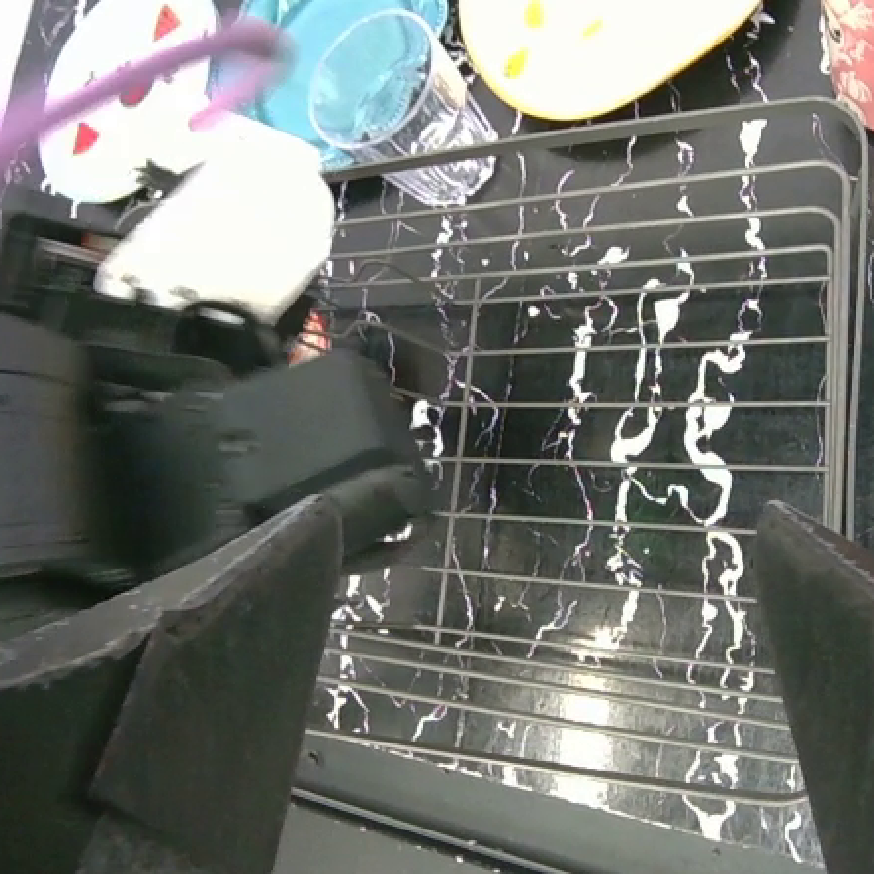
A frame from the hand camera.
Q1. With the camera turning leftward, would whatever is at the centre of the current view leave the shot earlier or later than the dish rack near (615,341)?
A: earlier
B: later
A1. B

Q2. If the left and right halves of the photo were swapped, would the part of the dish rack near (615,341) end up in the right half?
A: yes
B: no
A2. B

